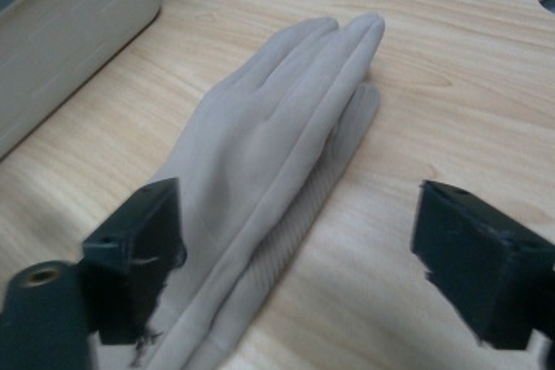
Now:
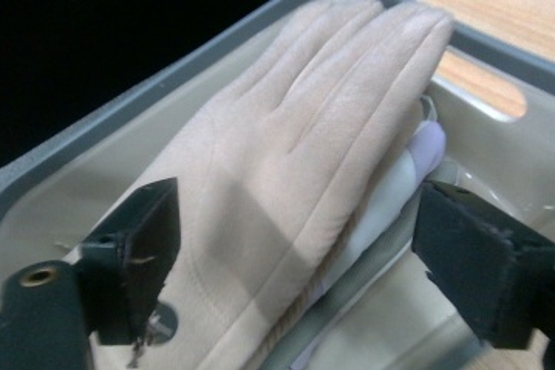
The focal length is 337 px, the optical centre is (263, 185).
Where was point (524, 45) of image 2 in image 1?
out of view
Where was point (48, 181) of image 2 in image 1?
out of view
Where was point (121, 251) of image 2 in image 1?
on the gripper
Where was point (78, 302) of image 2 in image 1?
on the gripper
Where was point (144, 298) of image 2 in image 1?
on the gripper
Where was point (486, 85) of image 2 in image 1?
out of view
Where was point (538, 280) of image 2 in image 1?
on the gripper
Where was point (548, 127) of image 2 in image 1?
out of view
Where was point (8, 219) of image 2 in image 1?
out of view
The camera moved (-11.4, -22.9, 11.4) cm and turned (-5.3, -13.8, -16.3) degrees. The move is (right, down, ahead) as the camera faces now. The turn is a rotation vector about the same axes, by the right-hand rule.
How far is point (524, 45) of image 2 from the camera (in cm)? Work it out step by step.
Match in image 1: out of view, so can't triangulate
Depth by eye: about 24.6 cm
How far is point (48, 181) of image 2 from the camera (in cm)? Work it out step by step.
Match in image 1: out of view, so can't triangulate
Depth by eye: about 19.9 cm
